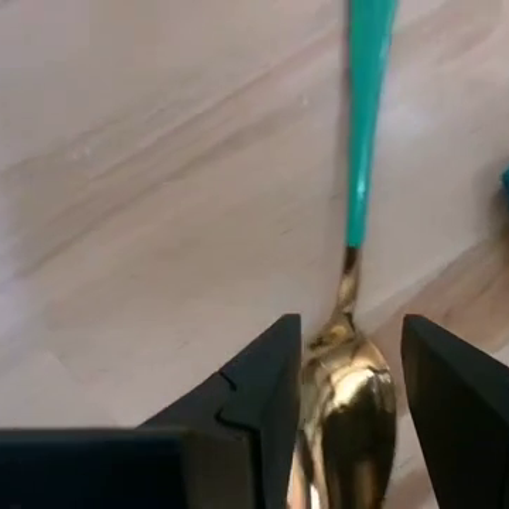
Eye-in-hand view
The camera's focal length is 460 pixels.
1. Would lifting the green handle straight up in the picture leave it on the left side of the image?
no
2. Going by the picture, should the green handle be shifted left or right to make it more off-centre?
right
